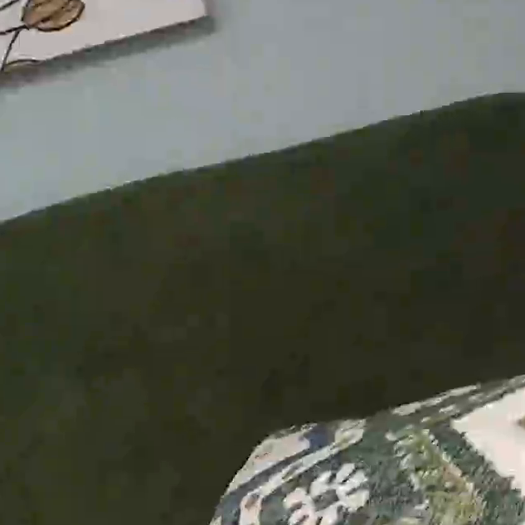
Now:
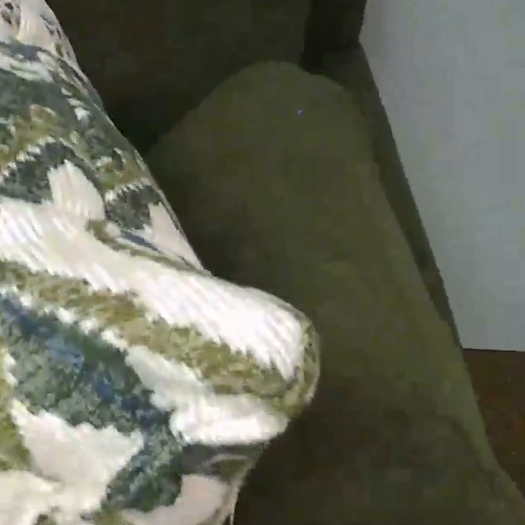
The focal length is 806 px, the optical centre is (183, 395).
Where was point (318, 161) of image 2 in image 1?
out of view
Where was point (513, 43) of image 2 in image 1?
out of view
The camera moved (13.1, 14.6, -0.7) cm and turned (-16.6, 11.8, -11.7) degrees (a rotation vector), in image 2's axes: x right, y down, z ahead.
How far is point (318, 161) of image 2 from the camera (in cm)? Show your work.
Match in image 1: out of view, so can't triangulate
Estimated depth: about 48.9 cm
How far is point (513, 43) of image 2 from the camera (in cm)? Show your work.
Match in image 1: out of view, so can't triangulate
Estimated depth: about 107.5 cm
